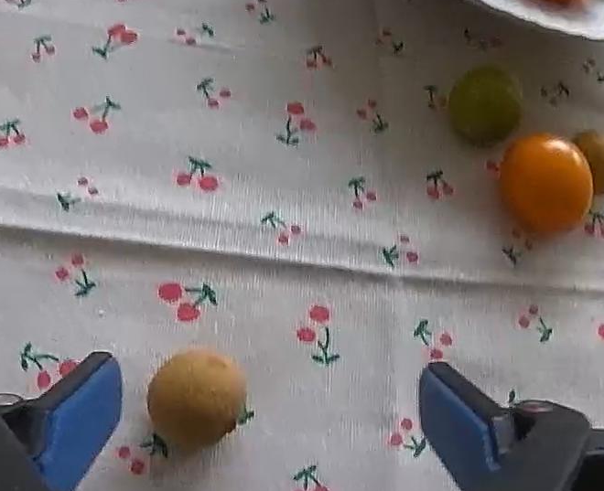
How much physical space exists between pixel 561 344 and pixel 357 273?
75mm

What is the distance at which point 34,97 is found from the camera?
0.225m

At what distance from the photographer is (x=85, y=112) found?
0.226 meters

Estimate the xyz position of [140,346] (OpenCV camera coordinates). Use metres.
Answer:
(-0.047, 0.030, 0.195)

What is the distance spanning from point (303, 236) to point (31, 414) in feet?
0.429

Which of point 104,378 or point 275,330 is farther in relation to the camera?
point 275,330

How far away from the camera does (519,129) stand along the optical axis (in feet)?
0.844

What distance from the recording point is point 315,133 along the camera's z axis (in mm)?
238

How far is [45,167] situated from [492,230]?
15.5 cm

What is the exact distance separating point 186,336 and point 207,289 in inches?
0.65

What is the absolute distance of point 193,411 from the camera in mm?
172

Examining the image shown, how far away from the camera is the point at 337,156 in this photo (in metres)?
0.236

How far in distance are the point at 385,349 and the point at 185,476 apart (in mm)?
72

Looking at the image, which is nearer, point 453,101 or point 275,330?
point 275,330

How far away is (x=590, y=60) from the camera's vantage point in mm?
283

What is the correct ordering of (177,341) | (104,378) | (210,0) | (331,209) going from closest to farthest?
1. (104,378)
2. (177,341)
3. (331,209)
4. (210,0)

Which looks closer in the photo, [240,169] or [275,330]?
[275,330]

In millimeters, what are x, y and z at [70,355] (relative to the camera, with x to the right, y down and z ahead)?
(-67, 32, 189)

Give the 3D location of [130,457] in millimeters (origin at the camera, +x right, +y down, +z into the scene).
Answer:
(-47, 60, 181)

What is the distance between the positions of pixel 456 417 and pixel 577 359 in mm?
122

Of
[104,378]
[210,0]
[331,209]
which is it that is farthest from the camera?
[210,0]

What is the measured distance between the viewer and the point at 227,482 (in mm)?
183

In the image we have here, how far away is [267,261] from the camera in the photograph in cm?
21.4
